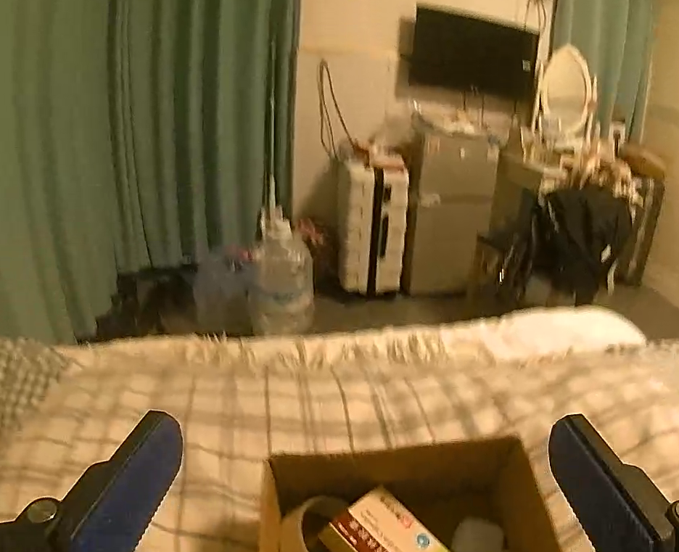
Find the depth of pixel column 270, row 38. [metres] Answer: 2.012 m
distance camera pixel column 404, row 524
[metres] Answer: 0.334 m
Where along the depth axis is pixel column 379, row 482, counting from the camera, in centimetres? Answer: 36.2 cm
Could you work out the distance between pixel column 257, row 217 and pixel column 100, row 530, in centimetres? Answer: 230.3 cm
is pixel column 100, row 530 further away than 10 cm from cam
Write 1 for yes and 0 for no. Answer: 0
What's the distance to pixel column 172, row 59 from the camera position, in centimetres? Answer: 193.7 cm
